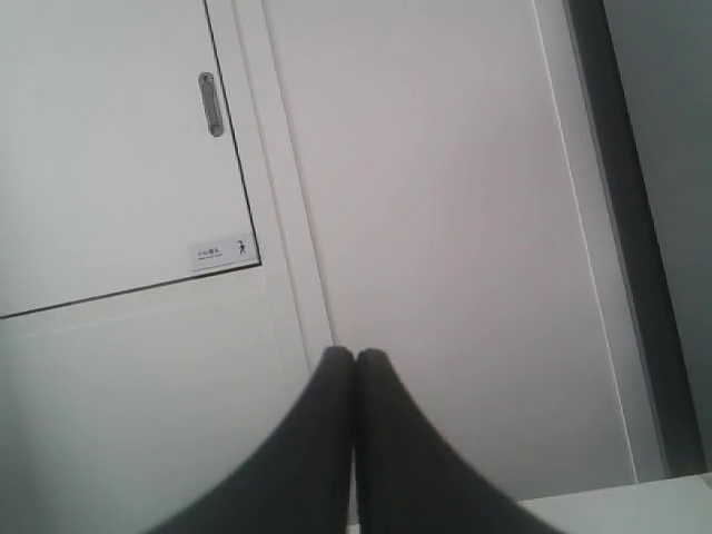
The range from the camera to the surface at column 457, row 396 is 116 cm.
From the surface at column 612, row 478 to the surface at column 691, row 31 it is 84 cm.
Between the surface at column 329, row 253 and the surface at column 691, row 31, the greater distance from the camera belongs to the surface at column 329, row 253.
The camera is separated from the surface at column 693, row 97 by 86 cm.
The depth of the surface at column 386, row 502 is 6 cm.
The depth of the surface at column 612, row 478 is 111 cm.
